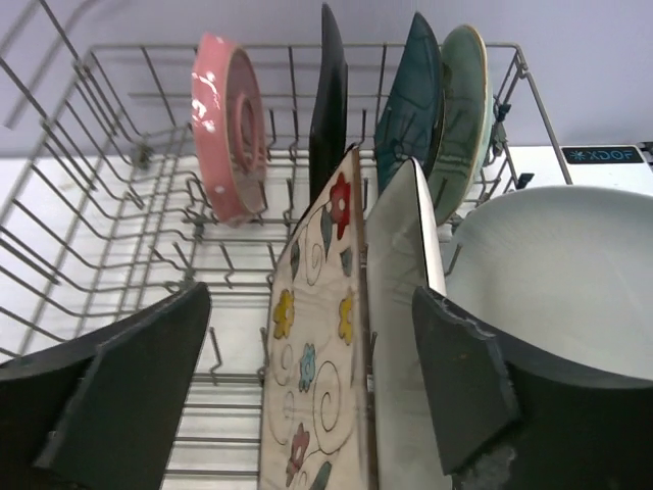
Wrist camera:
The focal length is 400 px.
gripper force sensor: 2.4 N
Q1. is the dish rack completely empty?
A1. no, it isn't

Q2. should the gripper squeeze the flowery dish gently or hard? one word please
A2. gently

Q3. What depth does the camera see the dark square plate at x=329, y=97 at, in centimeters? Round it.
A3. 30 cm.

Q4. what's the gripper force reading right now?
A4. 2.4 N

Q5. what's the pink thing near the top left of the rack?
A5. a pink dish

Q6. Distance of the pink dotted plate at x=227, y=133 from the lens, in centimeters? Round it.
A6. 34 cm.

